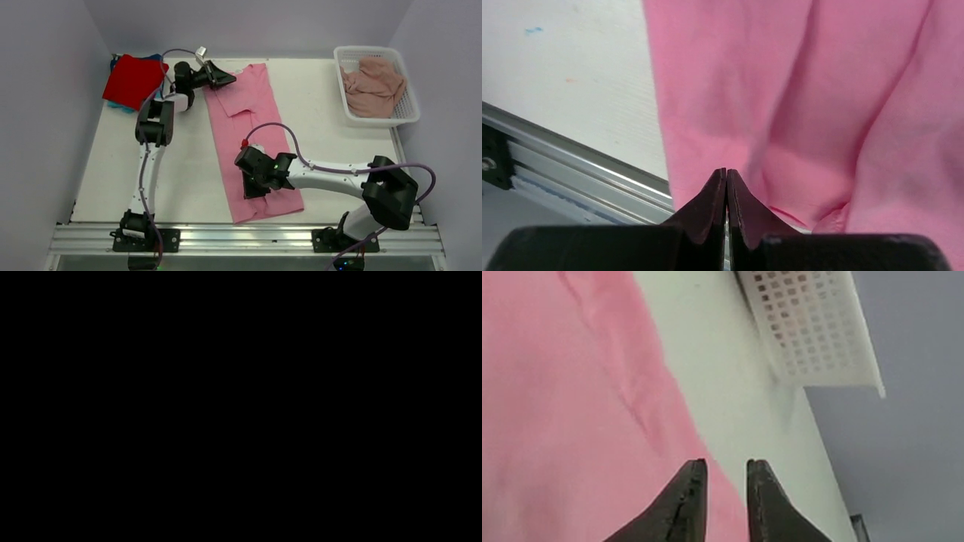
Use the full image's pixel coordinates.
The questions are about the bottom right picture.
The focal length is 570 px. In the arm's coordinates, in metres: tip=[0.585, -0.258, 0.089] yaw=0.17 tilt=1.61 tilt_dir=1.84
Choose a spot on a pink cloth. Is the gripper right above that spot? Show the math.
Pink cloth: at (501, 410)
Spot straight below the gripper: (513, 523)
Gap right in the image ~ -0.020 m
Gap up in the image ~ 0.028 m
Image right, in the arm's axes = (cos(yaw), sin(yaw)) = (cos(0.17), sin(0.17)) = (0.986, 0.169)
Image up, in the arm's axes = (-sin(yaw), cos(yaw)) = (-0.169, 0.986)
Move = gap right * image right + gap up * image up = -0.020 * (0.986, 0.169) + 0.028 * (-0.169, 0.986) = (-0.024, 0.024) m
Goal = tip + move = (0.585, -0.258) + (-0.024, 0.024) = (0.561, -0.234) m
Distance to move = sqrt((-0.024)**2 + 0.024**2) = 0.034 m
Lined up (within 0.02 m)? 0.034 >= 0.02, so no
